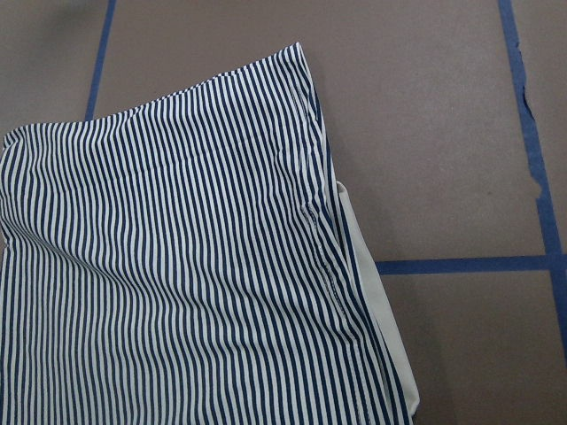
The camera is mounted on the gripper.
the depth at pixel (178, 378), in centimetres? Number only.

30.5

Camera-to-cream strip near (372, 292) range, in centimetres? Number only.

28.8

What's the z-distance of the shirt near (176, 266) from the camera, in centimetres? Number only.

32.7

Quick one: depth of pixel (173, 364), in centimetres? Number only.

30.7

